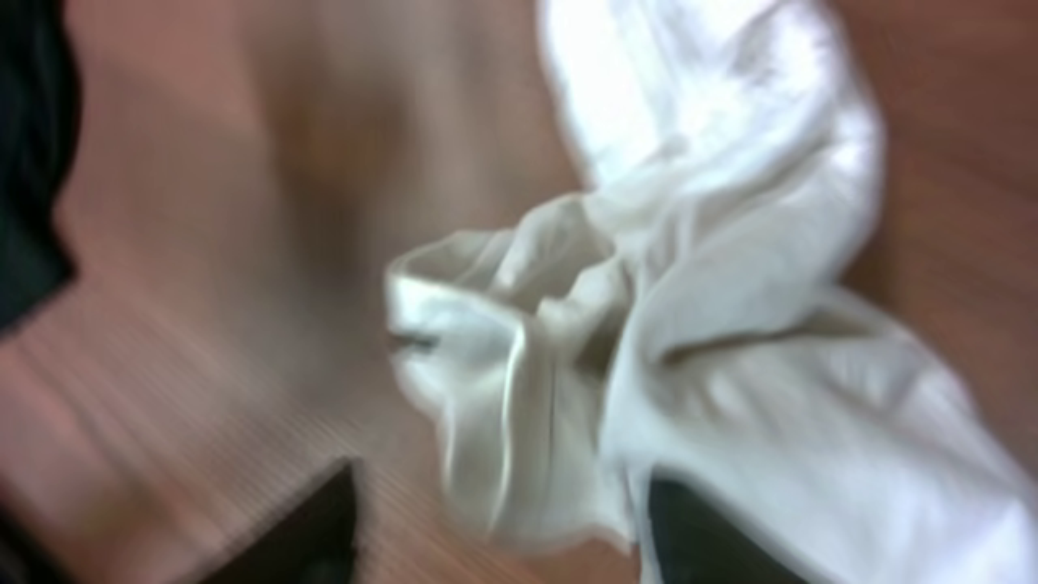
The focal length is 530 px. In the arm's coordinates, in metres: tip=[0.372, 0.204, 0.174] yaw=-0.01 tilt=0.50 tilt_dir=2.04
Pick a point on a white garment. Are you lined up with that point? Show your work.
White garment: pixel (657, 343)
Where the gripper would land: (600, 367)
Offset right in the picture ≈ 0.027 m
Offset up in the picture ≈ 0.014 m
Picture right, in the arm's axes = (cos(yaw), sin(yaw)) = (cos(-0.01), sin(-0.01)) = (1.000, -0.010)
Picture up, in the arm's axes = (-sin(yaw), cos(yaw)) = (0.010, 1.000)
Move = offset right × picture right + offset up × picture up = 0.027 × (1.000, -0.010) + 0.014 × (0.010, 1.000) = (0.027, 0.014) m
New position = tip + move = (0.372, 0.204) + (0.027, 0.014) = (0.399, 0.218) m
Length of the move = √(0.027² + 0.014²) = 0.030 m
Lined up (within 0.02 m)? 0.030 ≥ 0.02, so no
